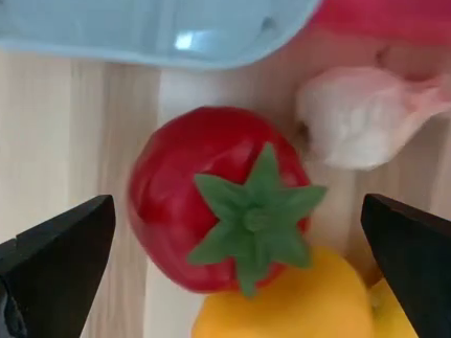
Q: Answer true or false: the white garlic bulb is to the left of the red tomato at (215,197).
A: false
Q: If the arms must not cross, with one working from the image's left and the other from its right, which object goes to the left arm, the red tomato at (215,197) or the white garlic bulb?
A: the red tomato
